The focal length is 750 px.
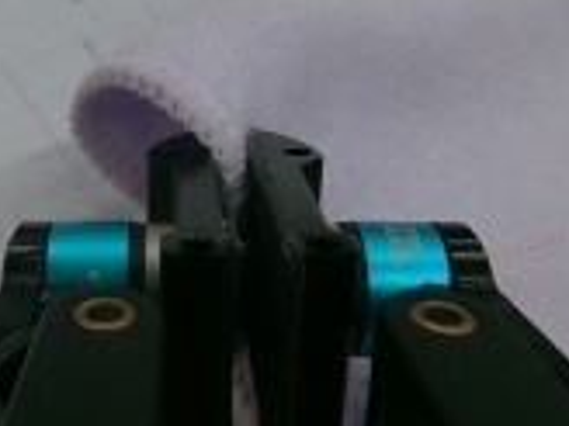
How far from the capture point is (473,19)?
0.631 ft

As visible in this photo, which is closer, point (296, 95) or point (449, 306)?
point (449, 306)

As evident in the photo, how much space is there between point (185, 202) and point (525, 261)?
0.311 ft

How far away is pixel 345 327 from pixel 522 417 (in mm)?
22

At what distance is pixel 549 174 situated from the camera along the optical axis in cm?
18.1

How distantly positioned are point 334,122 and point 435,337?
10.1 cm

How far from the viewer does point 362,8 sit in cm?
17.5

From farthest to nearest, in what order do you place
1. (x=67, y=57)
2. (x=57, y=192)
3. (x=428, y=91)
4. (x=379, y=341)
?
(x=428, y=91) > (x=67, y=57) > (x=57, y=192) > (x=379, y=341)

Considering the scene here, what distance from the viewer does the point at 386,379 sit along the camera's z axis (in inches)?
2.95

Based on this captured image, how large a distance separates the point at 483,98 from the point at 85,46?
0.095 meters

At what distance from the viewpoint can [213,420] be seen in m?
0.082

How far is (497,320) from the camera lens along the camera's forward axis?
76 millimetres

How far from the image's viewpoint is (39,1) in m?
0.167

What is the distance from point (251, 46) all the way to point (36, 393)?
0.100 metres

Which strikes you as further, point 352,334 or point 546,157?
point 546,157

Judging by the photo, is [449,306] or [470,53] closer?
[449,306]

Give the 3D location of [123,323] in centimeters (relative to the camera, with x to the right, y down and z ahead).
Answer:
(-1.5, 1.0, 6.8)

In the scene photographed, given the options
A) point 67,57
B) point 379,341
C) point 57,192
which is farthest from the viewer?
point 67,57

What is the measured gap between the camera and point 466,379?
6.7cm

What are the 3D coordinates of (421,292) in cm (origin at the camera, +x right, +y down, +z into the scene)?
(1.3, 0.8, 7.9)

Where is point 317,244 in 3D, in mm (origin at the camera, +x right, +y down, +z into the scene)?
(3, 3, 81)

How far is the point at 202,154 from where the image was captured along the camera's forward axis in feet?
0.335

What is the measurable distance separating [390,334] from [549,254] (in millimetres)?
101
